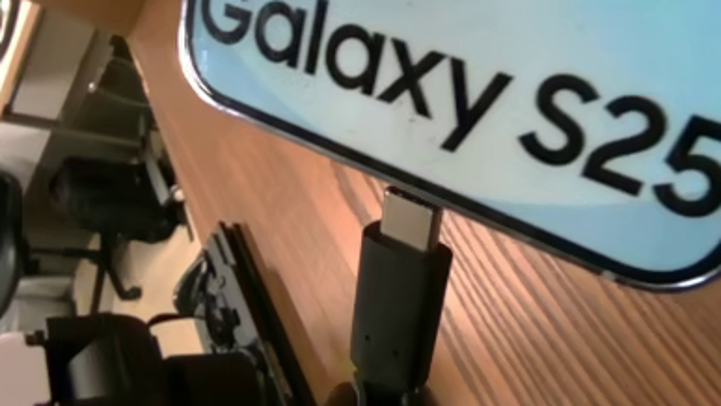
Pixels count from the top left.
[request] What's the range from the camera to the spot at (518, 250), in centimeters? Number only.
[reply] 31.0
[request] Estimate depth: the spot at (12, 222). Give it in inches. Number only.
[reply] 89.3
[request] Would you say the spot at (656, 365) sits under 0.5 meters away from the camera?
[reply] Yes
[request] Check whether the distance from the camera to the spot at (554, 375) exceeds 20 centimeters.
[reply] Yes
